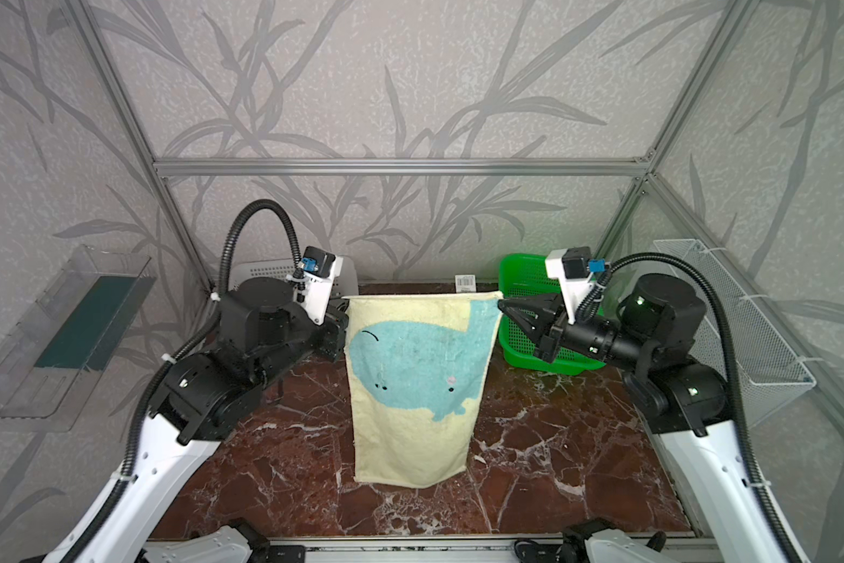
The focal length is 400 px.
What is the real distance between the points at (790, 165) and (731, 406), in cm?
53.2
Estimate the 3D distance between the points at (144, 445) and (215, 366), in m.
0.097
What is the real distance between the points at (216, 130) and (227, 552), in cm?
85.8
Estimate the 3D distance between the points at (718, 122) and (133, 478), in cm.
115.0
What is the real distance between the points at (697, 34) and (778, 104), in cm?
22.0
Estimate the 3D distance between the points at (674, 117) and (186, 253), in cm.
125.8
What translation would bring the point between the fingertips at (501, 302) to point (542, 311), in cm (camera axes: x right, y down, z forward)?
3.8, 1.5, -5.9
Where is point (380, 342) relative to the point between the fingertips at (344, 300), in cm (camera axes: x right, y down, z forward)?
5.5, 6.6, 2.9
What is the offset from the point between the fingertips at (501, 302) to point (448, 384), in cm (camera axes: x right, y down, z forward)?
-6.7, 13.3, 6.5
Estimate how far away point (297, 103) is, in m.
0.877
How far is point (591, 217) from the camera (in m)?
1.115
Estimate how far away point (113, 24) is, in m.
0.754
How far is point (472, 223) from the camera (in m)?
1.129
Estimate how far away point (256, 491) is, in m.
0.848
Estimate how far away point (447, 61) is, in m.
0.817
